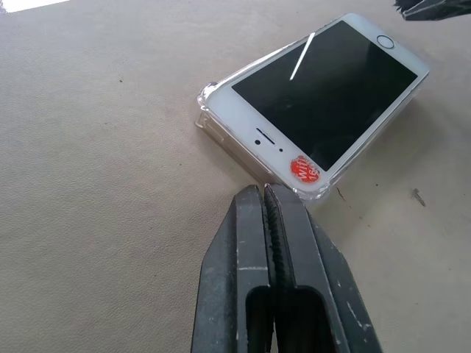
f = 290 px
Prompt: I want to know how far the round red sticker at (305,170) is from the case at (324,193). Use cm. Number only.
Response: 1.1

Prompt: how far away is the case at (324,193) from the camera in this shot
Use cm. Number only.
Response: 10.9

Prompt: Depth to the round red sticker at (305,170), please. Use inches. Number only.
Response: 4.3

